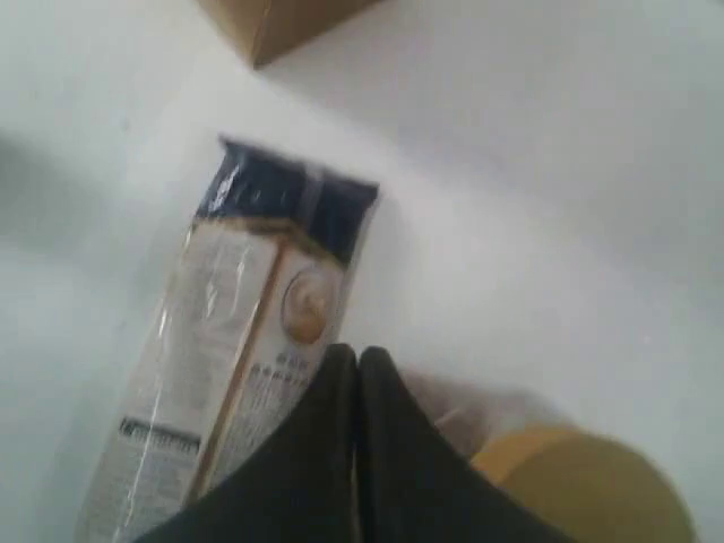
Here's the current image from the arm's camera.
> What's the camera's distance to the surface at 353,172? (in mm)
around 351 mm
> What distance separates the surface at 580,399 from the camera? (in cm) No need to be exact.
around 37 cm
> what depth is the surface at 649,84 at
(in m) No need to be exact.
around 0.44 m
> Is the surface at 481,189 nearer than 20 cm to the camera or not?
no
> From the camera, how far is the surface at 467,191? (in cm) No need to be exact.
around 37 cm
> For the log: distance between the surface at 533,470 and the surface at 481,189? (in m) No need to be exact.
around 0.23 m
